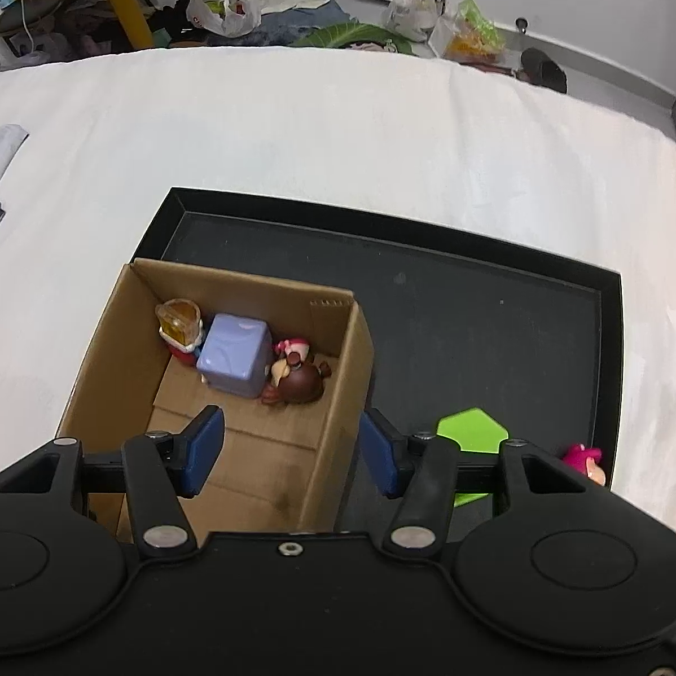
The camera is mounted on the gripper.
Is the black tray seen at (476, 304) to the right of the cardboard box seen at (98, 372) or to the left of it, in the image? right
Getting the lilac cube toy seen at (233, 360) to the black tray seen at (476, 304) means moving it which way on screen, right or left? right
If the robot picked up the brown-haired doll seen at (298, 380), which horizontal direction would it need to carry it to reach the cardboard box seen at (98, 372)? left
